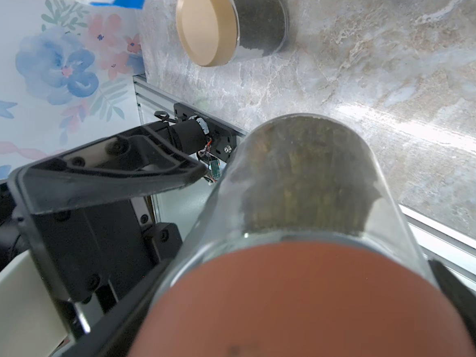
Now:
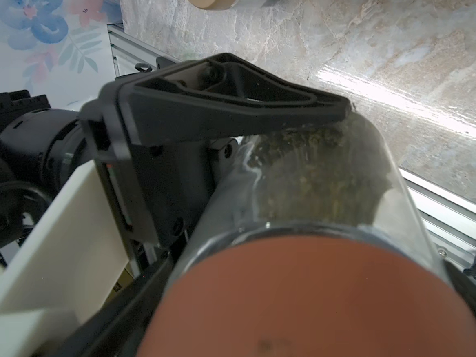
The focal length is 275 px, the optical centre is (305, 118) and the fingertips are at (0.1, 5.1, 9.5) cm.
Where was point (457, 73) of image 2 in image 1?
[445, 110]
